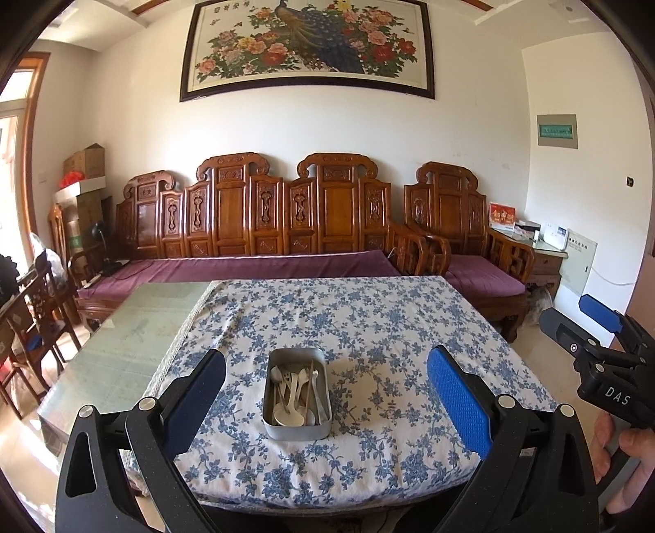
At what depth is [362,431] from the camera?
412 millimetres

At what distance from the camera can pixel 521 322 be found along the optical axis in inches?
50.07

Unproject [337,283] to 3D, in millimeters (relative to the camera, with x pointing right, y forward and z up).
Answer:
(39, 978, -17)

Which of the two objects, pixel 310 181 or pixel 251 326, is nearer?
pixel 251 326

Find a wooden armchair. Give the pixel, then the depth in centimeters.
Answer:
(470, 262), 148.7 centimeters

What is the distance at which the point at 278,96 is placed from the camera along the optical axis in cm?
133.7

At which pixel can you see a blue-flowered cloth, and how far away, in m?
(368,328), 0.721 m

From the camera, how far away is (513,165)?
61.15 inches

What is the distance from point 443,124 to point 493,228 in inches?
34.62

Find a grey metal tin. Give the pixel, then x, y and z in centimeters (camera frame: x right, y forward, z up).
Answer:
(297, 393), at (-6.2, 48.5, -23.8)

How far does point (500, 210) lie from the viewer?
1613mm

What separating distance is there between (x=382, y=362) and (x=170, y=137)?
1942 mm

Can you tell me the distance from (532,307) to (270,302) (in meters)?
1.865

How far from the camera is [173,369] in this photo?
0.523 meters

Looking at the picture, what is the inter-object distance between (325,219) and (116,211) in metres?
1.726

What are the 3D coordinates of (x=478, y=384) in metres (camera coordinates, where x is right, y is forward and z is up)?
(0.059, 0.079, -0.041)

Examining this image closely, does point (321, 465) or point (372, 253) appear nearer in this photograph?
point (321, 465)

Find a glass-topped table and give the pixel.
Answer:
[123, 340]

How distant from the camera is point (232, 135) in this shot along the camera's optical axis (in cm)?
142.3

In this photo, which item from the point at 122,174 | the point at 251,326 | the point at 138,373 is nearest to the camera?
the point at 138,373

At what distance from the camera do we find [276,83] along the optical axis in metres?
1.281
